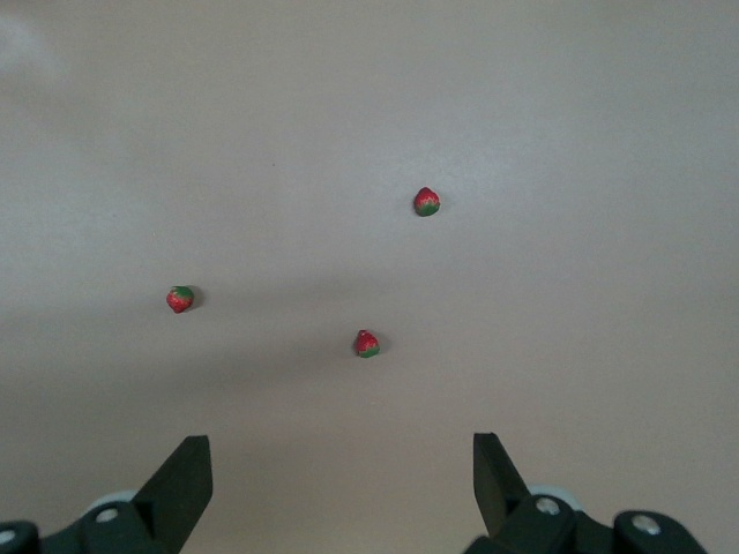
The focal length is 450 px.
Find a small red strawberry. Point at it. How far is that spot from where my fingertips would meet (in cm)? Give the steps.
Where the fingertips would meet: pixel (343, 441), depth ≈ 16.4 cm
Small red strawberry: pixel (427, 202), depth ≈ 57.9 cm
Forward = object depth - fingertip depth = 57.9 - 16.4 = 41.5 cm
Right of the fingertips ≈ 8.2 cm
Down from the fingertips ≈ -15.8 cm
Total distance = √(forward² + right² + down²) = √(41.5² + 8.2² + (-15.8)²) = 45.2 cm
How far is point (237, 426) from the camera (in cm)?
64.6
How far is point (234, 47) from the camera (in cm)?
57.4
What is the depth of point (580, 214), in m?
0.600
